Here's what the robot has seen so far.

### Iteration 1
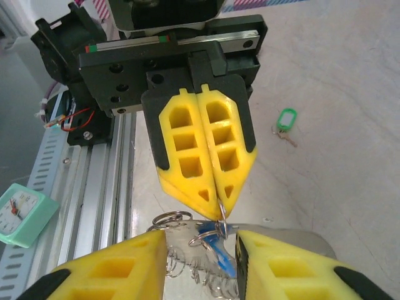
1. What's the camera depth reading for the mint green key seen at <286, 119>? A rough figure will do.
~37cm
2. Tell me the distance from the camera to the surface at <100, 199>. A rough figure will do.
~33cm
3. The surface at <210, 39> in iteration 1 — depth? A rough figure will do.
~13cm
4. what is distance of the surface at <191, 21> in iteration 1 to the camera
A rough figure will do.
~13cm

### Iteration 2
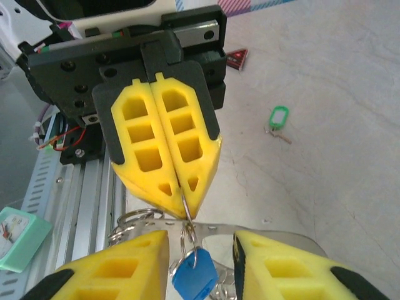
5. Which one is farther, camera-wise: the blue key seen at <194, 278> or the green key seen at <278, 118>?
The green key
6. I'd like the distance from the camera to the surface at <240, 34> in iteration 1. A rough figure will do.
~13cm

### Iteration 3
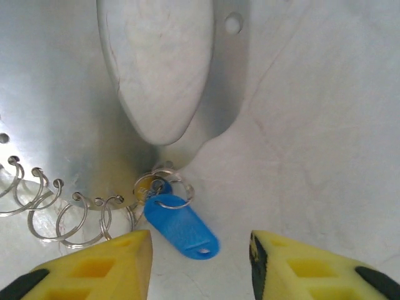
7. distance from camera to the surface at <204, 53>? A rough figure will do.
~12cm
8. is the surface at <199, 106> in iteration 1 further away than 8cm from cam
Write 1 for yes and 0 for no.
1
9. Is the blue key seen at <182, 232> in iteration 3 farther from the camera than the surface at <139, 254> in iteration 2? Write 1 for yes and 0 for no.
1
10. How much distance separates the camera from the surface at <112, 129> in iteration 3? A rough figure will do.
~11cm
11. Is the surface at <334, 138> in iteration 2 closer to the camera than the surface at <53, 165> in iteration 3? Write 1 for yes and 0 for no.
0
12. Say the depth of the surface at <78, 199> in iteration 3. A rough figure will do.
~11cm
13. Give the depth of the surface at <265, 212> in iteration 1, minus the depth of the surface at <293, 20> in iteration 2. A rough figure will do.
-24cm
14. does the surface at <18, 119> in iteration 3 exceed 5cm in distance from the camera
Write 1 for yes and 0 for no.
1
